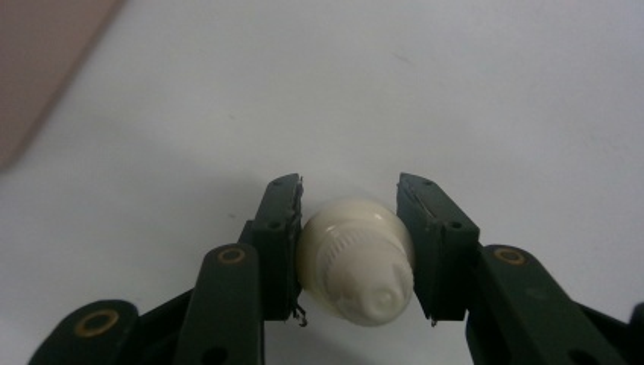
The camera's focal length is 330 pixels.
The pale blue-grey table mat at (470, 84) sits 14.2 centimeters from the camera.
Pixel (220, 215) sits 13.6 centimeters from the camera.
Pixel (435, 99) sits 14.1 centimeters from the camera.
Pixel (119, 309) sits 5.6 centimeters from the camera.
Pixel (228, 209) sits 13.6 centimeters from the camera.
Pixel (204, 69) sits 13.6 centimeters from the camera.
